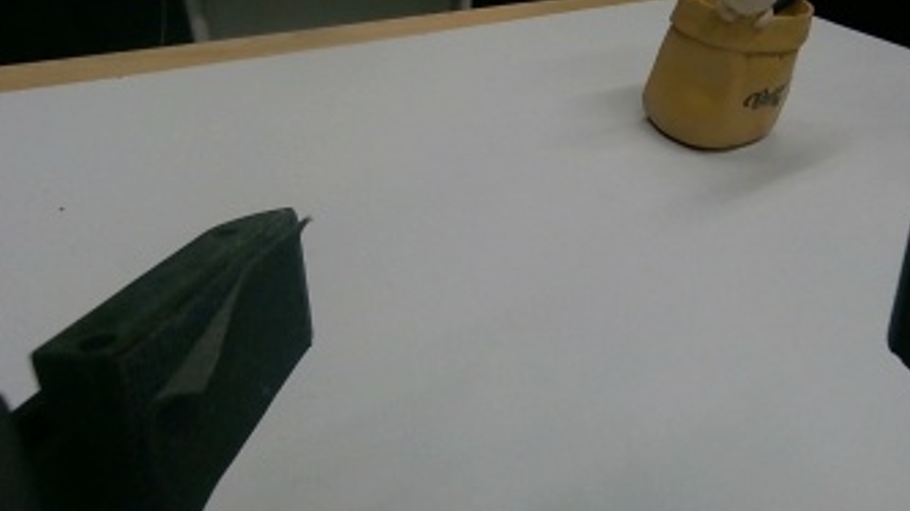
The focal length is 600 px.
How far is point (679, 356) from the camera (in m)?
0.213
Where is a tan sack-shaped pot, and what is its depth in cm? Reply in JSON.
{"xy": [717, 88], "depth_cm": 32.0}
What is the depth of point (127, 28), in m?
1.478
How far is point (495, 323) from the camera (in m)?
0.218
